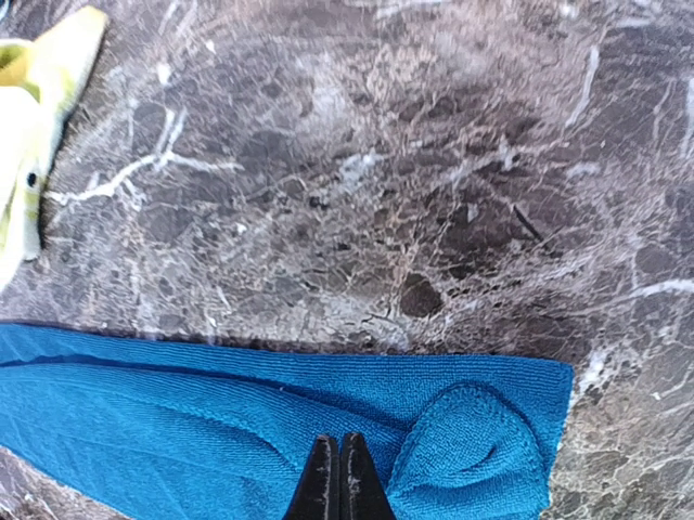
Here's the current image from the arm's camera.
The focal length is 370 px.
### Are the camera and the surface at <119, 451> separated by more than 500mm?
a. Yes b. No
b

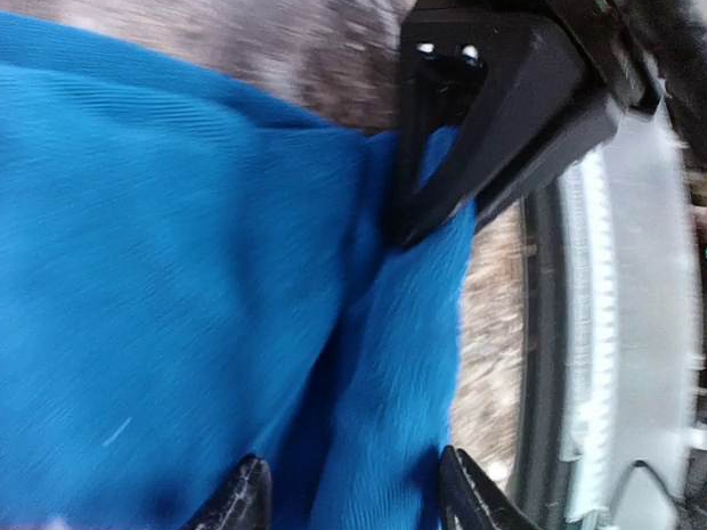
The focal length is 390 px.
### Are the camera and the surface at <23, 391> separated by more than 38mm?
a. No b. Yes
b

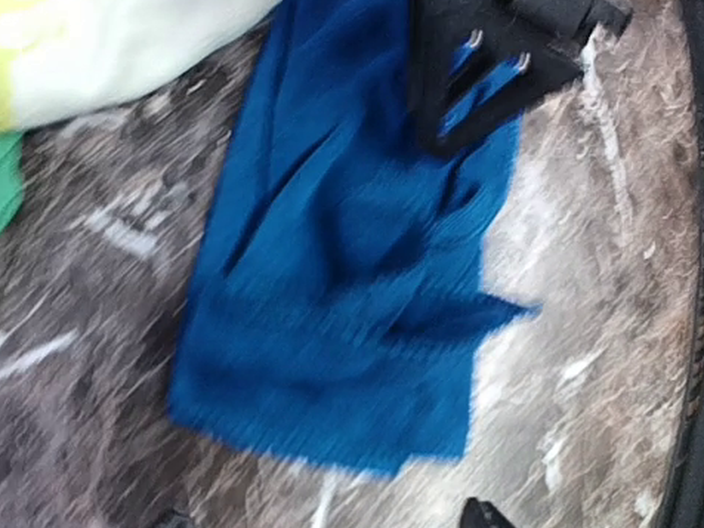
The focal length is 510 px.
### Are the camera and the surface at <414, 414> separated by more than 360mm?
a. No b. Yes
a

